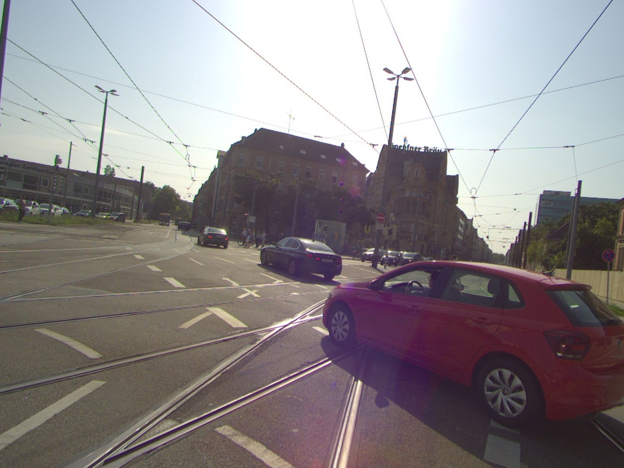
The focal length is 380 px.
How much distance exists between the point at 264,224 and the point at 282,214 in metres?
3.73

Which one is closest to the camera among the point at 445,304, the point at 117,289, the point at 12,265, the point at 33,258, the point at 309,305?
the point at 445,304

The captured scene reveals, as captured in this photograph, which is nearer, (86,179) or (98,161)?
(98,161)

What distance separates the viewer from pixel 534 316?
340 centimetres

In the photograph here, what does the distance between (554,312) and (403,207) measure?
7670cm

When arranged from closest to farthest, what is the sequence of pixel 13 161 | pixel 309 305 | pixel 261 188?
pixel 309 305
pixel 261 188
pixel 13 161

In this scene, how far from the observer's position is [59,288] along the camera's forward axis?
734cm

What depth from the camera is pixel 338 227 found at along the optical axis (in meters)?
52.2

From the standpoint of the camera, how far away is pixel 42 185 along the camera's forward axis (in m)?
67.8

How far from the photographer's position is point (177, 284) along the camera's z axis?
30.9 feet

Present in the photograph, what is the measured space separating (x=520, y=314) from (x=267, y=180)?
56270mm

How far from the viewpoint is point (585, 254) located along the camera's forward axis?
55.4 meters

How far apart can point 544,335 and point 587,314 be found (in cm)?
39

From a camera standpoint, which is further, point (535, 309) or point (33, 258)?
point (33, 258)

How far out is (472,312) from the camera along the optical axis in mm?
3876

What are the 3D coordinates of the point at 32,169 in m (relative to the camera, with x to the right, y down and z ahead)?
(-45.27, -10.00, 66.18)

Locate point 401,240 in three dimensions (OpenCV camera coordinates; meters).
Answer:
(18.37, 1.33, 77.59)

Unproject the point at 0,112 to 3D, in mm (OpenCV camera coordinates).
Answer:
(-17181, -6471, 22688)

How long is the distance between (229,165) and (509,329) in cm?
7652

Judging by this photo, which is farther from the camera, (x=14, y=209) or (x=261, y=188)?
(x=261, y=188)

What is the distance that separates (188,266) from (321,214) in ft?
164

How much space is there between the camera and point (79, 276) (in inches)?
347

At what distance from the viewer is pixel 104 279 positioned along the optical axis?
8915 millimetres
